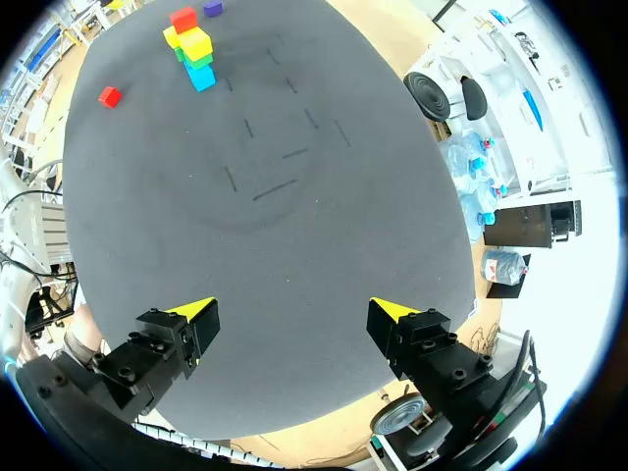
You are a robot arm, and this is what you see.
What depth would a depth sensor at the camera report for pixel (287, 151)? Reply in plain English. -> Measured from the camera, pixel (287, 151) is 24.9 cm away.
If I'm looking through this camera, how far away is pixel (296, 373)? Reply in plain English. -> Along the camera's viewing axis, pixel (296, 373) is 24.5 cm out.
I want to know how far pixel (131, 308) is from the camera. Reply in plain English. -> Measured from the camera, pixel (131, 308) is 21.1 cm away.
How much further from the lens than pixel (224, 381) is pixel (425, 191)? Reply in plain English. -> Compared with pixel (224, 381), pixel (425, 191) is farther from the lens by 4.9 cm.
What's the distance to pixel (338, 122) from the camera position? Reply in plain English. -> The camera is separated from pixel (338, 122) by 25.9 cm.
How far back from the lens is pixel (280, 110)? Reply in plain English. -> Pixel (280, 110) sits 24.8 cm from the camera.
